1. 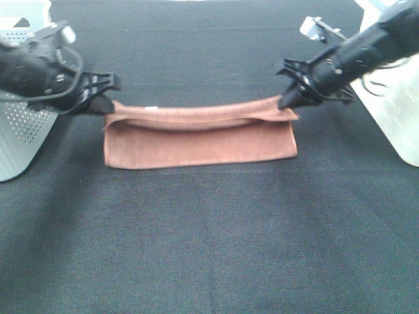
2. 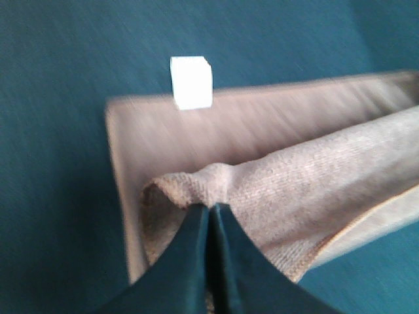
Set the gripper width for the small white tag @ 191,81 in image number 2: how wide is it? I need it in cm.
3
